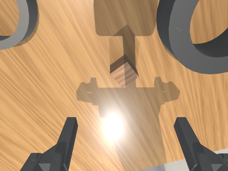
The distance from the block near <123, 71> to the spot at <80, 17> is 8.3 cm.
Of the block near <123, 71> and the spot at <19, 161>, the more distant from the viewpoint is the spot at <19, 161>.
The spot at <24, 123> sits 27.7 cm from the camera.
